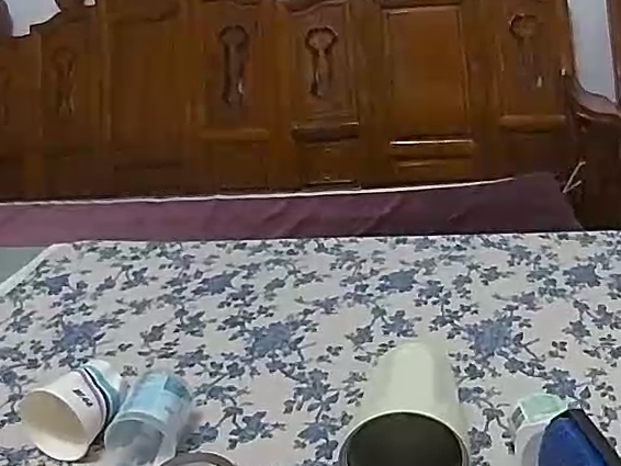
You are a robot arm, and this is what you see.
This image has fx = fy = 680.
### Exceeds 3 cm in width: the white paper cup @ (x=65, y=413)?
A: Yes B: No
A: Yes

